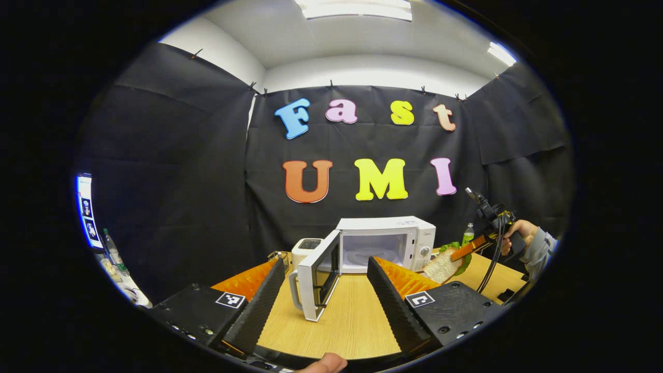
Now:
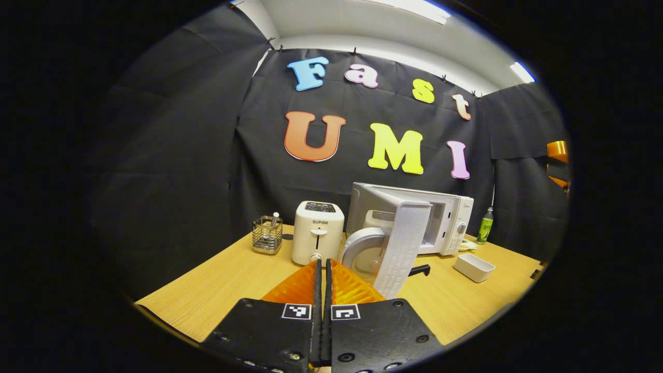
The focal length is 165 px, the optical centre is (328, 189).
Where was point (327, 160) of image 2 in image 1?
[321, 200]
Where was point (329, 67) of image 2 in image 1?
[310, 108]
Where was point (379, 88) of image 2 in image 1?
[358, 122]
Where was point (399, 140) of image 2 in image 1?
[381, 171]
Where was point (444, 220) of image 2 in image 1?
[408, 246]
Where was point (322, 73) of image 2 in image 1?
[306, 117]
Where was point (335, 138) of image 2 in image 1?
[326, 180]
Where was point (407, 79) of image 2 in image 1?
[384, 104]
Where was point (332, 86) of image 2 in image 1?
[317, 129]
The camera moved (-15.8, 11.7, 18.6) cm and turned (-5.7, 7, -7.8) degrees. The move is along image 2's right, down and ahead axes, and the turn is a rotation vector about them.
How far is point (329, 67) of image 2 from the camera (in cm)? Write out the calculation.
Same point in image 1: (310, 108)
Lens distortion: too large to triangulate
Depth: about 77.4 cm
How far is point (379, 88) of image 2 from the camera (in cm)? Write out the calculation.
Same point in image 1: (358, 122)
Lens distortion: too large to triangulate
Depth: about 80.6 cm
